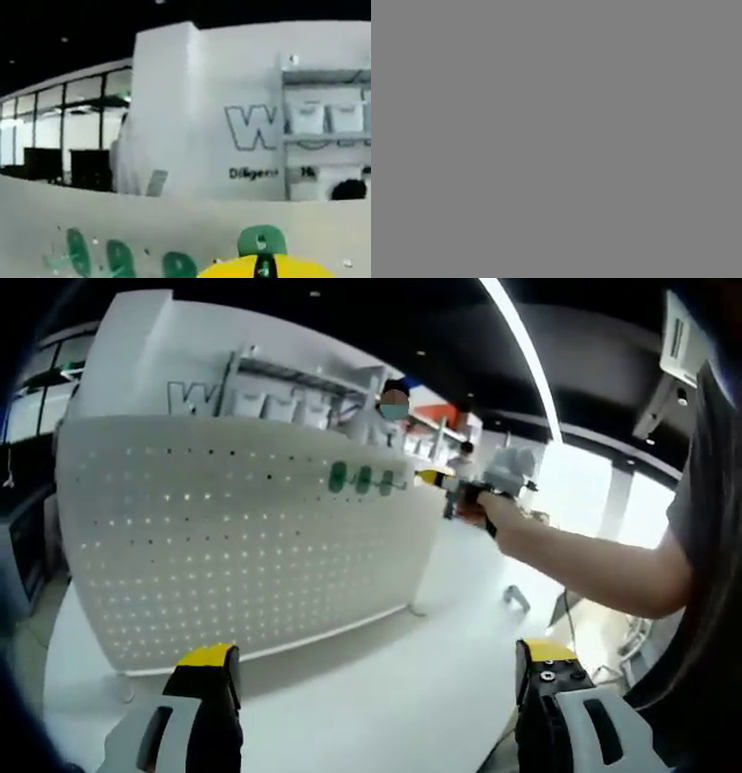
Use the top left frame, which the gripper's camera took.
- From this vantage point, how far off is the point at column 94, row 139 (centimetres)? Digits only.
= 405.6
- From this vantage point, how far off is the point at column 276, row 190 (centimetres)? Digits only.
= 244.9
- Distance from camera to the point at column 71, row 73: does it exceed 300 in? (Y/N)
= N
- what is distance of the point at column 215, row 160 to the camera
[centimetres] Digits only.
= 273.8
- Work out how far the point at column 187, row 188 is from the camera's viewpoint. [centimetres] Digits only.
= 267.6
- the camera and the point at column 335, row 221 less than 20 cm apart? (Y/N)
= Y
